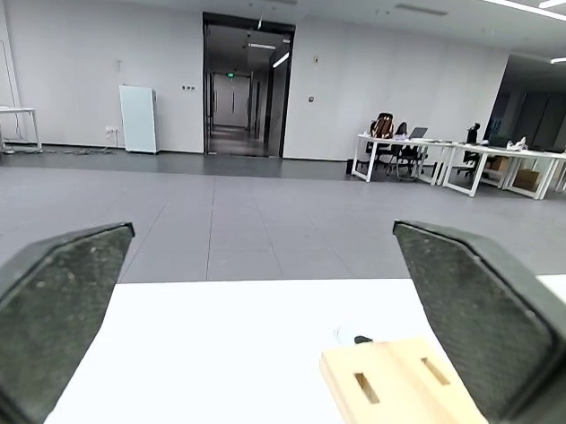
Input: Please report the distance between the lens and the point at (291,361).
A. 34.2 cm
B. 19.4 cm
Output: A. 34.2 cm
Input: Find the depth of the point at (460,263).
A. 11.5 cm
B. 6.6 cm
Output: B. 6.6 cm
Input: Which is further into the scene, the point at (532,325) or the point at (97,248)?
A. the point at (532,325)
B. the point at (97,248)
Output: B. the point at (97,248)
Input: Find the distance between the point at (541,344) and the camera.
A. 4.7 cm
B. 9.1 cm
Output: A. 4.7 cm
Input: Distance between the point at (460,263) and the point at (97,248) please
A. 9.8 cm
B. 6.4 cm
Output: A. 9.8 cm
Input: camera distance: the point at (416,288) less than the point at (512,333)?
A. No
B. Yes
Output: A. No
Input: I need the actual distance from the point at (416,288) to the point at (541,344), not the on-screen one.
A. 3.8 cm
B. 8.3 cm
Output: A. 3.8 cm
